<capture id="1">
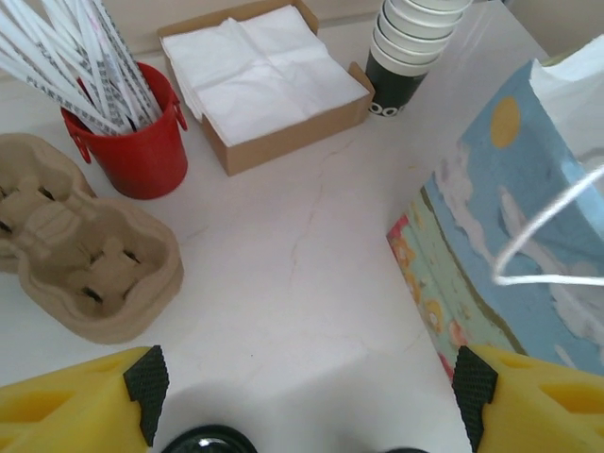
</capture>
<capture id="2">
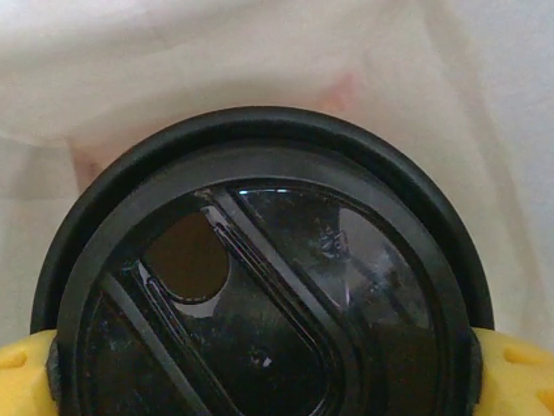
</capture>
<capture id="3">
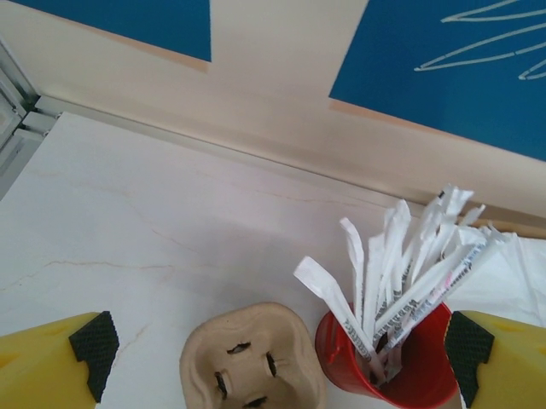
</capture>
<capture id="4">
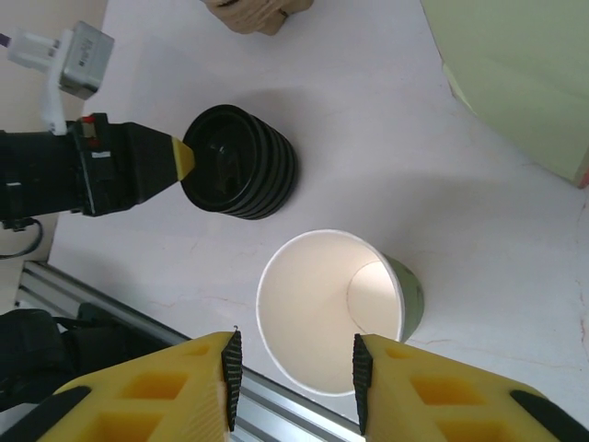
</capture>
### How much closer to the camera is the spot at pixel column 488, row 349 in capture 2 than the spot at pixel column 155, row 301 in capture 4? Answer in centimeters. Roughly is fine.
35

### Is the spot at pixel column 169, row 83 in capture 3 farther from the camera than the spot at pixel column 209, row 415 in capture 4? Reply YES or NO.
YES

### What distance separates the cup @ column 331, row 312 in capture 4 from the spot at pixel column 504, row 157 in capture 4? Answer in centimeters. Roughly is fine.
17

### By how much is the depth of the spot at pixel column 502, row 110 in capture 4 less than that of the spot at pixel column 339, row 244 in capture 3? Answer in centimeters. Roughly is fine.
22

